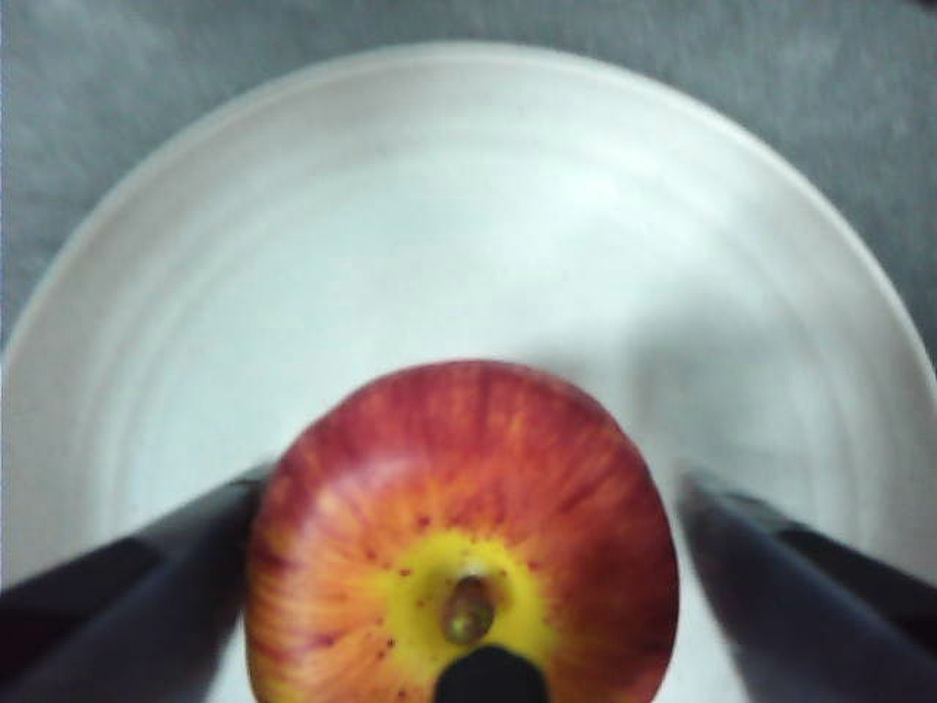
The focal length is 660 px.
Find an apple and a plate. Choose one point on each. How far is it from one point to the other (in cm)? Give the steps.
Apple: pixel (466, 508), depth ≈ 8.8 cm
Plate: pixel (391, 208), depth ≈ 17.3 cm
Offset across the image ≈ 6.2 cm
Depth offset = 17.3 - 8.8 = 8.5 cm
Distance = √(offset across the image² + depth offset²) = √(6.2² + 8.5²) = 10.5 cm
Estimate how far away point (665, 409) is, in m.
0.156
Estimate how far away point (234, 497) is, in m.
0.111
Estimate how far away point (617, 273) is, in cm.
16.3
